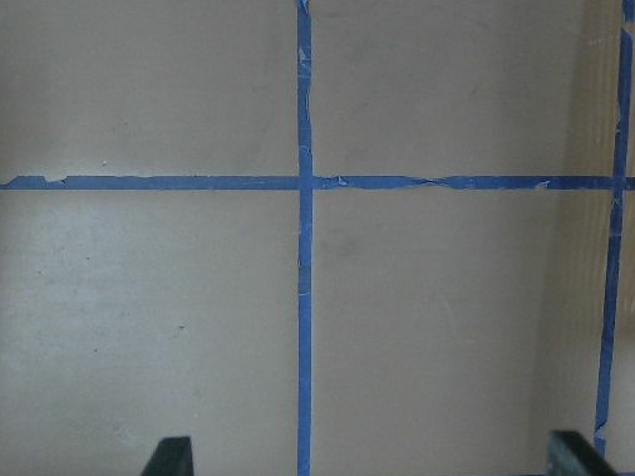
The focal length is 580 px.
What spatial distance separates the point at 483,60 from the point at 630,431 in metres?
0.316

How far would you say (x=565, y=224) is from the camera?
1.436 ft

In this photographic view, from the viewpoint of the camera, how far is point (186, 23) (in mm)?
412

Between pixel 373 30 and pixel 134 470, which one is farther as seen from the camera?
pixel 134 470

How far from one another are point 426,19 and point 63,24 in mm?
258

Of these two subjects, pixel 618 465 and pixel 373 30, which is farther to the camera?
pixel 618 465

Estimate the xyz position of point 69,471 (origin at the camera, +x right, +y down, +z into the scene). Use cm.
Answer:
(-19.3, 18.2, 45.5)

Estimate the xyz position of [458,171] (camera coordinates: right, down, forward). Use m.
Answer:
(0.105, -0.050, 0.431)

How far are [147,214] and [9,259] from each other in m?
0.108

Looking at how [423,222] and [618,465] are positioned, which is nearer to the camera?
[423,222]

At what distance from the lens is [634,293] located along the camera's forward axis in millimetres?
446

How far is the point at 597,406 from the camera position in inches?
18.04

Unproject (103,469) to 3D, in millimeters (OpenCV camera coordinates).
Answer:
(-167, 180, 455)

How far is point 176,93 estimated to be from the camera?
0.419 metres

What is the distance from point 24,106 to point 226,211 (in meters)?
0.162

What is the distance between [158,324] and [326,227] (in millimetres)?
147

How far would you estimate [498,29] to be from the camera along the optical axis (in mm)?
417

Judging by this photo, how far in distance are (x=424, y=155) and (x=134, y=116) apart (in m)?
0.213

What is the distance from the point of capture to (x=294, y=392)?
451 mm

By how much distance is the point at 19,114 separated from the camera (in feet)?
1.373

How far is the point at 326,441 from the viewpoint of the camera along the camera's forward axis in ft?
1.498
